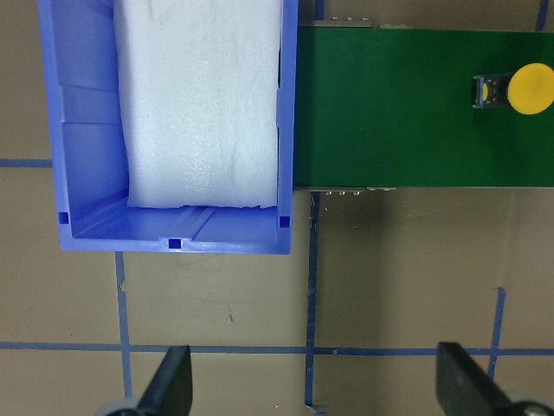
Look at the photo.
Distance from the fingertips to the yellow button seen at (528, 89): 28 cm.
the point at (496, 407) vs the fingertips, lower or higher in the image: Lower.
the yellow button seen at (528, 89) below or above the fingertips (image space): Above.
